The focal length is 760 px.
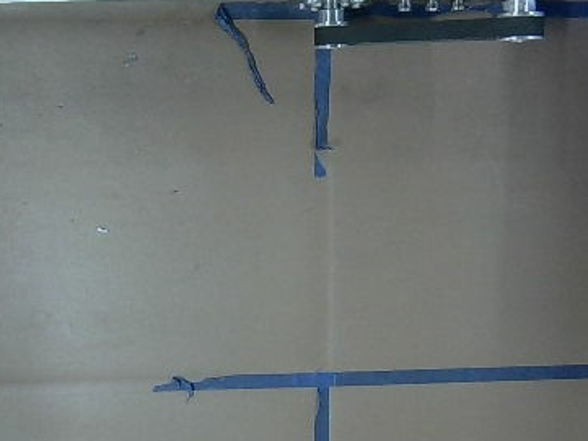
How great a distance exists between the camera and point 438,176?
491 mm

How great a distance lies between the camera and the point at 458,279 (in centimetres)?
50.3

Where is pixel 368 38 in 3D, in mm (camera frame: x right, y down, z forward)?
(41, -100, 420)

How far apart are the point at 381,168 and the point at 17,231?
0.237 metres

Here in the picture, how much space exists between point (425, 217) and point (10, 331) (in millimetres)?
283

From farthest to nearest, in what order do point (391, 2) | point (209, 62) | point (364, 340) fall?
point (364, 340)
point (209, 62)
point (391, 2)

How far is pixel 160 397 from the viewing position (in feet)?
1.682

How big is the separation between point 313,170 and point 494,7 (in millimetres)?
150

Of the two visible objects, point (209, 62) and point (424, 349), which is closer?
point (209, 62)

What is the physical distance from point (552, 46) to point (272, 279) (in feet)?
0.765

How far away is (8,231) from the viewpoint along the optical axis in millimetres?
490

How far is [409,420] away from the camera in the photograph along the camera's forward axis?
520mm

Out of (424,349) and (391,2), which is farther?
(424,349)

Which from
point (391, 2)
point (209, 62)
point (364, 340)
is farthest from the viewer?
point (364, 340)

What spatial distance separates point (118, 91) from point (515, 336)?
0.307m

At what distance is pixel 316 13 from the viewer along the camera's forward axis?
0.427 meters

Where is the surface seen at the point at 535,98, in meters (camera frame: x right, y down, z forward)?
(0.155, -0.078, 0.484)

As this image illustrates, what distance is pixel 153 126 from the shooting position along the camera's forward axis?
1.580 ft

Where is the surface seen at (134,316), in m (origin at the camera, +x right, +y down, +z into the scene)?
(-0.105, 0.064, 0.502)

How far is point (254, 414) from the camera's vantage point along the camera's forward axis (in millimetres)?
516

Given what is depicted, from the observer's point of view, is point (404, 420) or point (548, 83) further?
point (404, 420)

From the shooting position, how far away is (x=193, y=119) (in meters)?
0.481

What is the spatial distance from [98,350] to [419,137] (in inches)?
9.98
